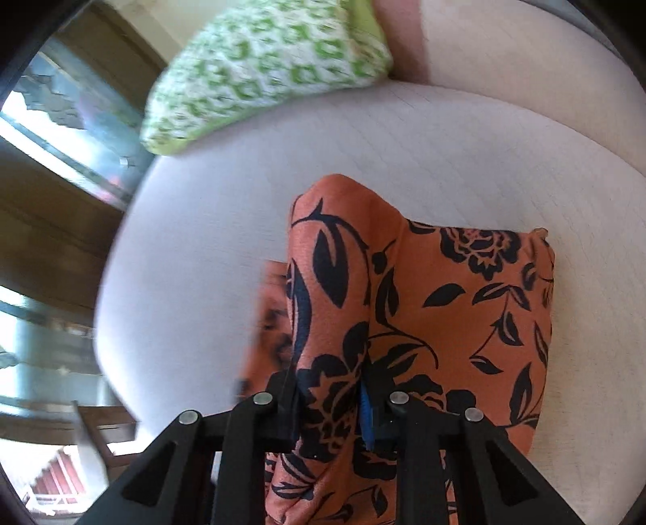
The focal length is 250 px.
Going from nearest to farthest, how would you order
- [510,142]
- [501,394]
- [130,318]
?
[501,394], [510,142], [130,318]

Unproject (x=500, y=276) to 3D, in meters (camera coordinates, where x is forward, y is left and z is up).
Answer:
(0.164, -0.138, 0.005)

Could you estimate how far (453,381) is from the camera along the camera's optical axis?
0.453ft

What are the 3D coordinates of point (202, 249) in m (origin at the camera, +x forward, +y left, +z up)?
(0.315, 0.172, 0.046)

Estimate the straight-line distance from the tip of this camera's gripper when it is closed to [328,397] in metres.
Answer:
0.044

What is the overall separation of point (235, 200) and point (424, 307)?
11.36 inches

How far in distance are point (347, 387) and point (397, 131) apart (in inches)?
13.04

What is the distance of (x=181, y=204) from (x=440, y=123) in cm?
43.6

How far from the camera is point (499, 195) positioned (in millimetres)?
226

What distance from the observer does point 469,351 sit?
14.3 cm

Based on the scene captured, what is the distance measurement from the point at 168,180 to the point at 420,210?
48.1 centimetres

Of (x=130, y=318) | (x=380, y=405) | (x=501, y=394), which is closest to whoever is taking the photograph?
(x=380, y=405)

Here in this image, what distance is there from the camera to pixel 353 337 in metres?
0.092

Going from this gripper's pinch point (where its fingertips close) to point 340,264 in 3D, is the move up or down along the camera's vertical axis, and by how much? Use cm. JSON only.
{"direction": "up", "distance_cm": 4.4}

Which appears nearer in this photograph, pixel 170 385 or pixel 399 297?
pixel 399 297

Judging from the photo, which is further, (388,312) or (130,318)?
(130,318)

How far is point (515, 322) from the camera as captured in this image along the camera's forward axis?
0.148m

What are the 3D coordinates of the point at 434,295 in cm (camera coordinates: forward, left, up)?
(15.6, -7.2, -0.8)

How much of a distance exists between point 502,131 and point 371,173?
0.227 m

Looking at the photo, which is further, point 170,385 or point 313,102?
point 313,102

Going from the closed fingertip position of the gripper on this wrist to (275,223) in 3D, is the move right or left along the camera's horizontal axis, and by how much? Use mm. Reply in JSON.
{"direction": "left", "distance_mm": 62}

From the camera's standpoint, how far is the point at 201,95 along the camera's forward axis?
293 millimetres

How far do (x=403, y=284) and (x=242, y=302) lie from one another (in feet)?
0.605

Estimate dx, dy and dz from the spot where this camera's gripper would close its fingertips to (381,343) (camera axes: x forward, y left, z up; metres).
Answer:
(0.018, -0.033, 0.000)

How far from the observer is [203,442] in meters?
0.061

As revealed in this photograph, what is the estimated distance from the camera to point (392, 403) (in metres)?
0.074

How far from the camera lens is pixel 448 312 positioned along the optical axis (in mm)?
152
